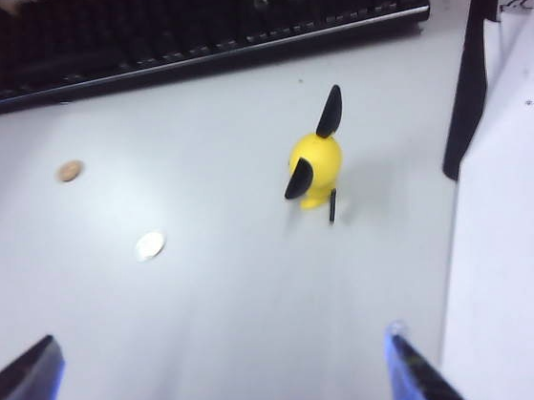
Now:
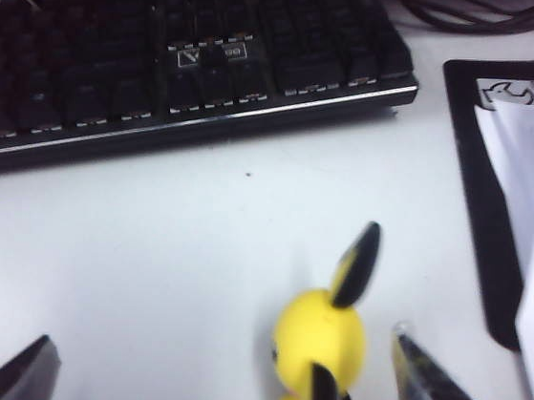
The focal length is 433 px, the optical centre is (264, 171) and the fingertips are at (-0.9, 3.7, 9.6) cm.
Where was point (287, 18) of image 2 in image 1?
out of view
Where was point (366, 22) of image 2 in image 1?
out of view
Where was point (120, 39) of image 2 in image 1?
out of view
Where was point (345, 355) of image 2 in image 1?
[323, 160]
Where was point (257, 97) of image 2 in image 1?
[306, 24]
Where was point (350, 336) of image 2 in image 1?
[328, 152]
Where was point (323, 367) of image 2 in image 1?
[305, 159]
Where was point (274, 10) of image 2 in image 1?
out of view
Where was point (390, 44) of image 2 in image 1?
out of view
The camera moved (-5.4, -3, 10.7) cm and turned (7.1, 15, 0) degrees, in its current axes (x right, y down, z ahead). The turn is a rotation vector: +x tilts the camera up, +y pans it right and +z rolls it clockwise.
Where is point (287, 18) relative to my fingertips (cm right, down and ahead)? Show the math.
Same point in image 1: out of view, so can't triangulate
Depth by eye ≈ 27.0 cm
Right of the camera = (x − centre x) × depth ÷ focal length = (287 − 264) × 27.0 ÷ 433 = 1.4 cm
Down from the camera = (y − centre y) × depth ÷ focal length = (18 − 171) × 27.0 ÷ 433 = -9.5 cm
From the fingertips = (right, down, depth) − fingertips = (1.4, -9.5, 27.0) − (-0.9, 3.7, 9.6) = (2.3, -13.2, 17.4) cm
Is that point where the fingertips would close? no
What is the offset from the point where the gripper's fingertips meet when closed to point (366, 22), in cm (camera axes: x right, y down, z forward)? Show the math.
Same point in image 1: out of view, so can't triangulate
Depth by eye ≈ 26.2 cm
Right of the camera = (x − centre x) × depth ÷ focal length = (366 − 264) × 26.2 ÷ 433 = 6.2 cm
Down from the camera = (y − centre y) × depth ÷ focal length = (22 − 171) × 26.2 ÷ 433 = -9.0 cm
From the fingertips = (right, down, depth) − fingertips = (6.2, -9.0, 26.2) − (-0.9, 3.7, 9.6) = (7.1, -12.7, 16.6) cm
Is that point where the fingertips would close? no
